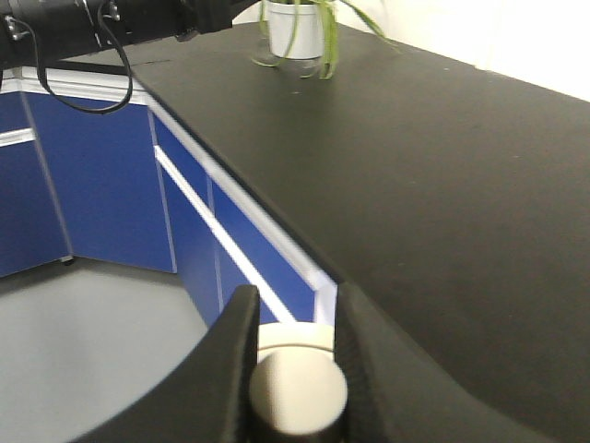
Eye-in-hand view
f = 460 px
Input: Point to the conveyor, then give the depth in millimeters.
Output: I don't see the conveyor anywhere in the frame.
